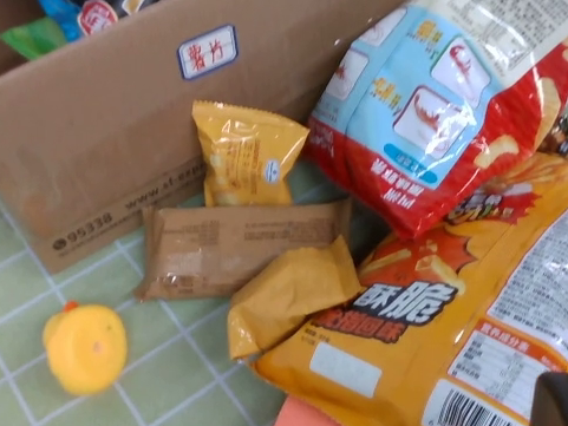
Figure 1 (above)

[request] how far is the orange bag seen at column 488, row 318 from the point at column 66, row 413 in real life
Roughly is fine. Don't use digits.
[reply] Twenty-four centimetres.
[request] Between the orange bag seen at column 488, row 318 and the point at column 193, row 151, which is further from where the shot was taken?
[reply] The point at column 193, row 151.
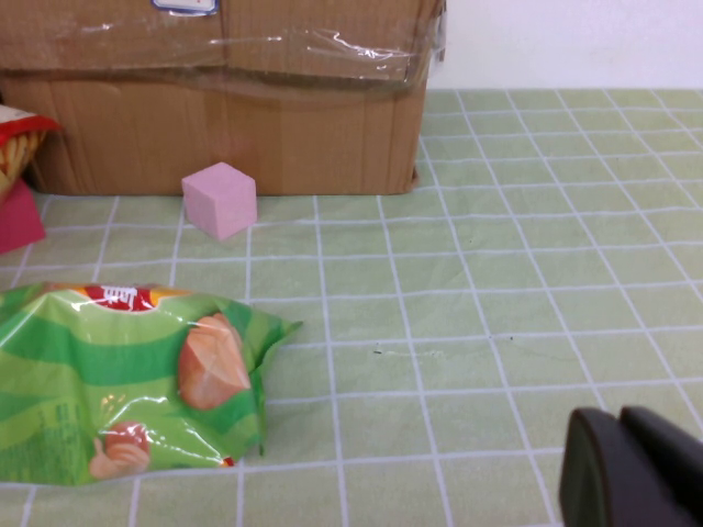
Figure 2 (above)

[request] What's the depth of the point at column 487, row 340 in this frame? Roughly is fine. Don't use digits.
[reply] Forty centimetres.
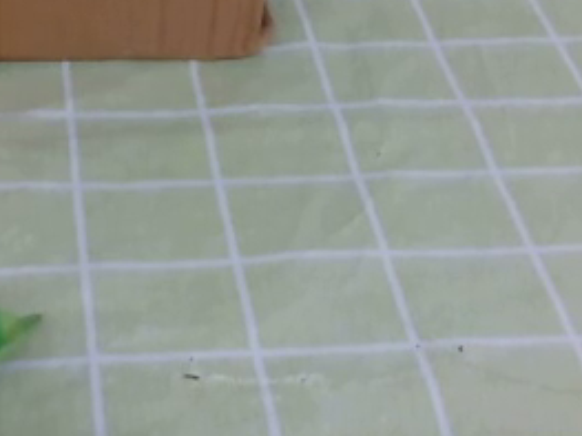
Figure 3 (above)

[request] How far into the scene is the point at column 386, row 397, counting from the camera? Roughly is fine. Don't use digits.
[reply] Forty centimetres.
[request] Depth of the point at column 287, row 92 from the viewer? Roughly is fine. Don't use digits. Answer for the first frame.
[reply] Forty-seven centimetres.
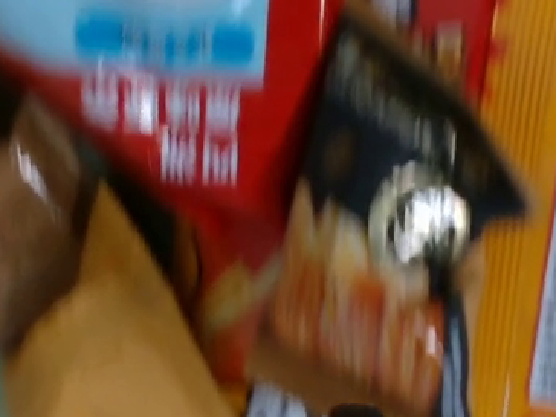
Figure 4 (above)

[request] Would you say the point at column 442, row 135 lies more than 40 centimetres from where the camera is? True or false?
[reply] False.
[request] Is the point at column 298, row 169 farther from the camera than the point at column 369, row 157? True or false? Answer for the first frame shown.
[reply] True.
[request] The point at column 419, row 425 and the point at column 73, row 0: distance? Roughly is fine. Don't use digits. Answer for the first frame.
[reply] Thirty-four centimetres.
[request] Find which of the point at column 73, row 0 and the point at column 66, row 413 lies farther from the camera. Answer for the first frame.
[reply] The point at column 73, row 0.
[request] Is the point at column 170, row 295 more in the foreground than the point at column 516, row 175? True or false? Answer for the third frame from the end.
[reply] True.
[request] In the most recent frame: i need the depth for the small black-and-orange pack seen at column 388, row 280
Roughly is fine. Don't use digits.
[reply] Nineteen centimetres.
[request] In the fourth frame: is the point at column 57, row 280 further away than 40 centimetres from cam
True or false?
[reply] False.
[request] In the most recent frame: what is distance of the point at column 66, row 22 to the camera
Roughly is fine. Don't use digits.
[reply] Nineteen centimetres.
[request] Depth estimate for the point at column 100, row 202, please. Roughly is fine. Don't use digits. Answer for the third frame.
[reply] Forty-five centimetres.
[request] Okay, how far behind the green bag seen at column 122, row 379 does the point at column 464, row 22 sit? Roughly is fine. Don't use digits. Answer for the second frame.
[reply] Thirty-two centimetres.
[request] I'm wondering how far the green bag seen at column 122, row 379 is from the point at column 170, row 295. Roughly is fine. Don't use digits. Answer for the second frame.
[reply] Four centimetres.
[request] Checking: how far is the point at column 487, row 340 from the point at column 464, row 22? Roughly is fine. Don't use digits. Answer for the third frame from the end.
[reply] Thirty-five centimetres.
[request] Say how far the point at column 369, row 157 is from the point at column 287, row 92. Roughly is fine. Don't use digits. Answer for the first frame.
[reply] Nine centimetres.
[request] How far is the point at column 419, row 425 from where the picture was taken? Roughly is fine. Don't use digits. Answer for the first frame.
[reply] Thirty-two centimetres.
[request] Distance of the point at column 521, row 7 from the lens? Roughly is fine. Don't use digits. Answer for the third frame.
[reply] Fifty-seven centimetres.
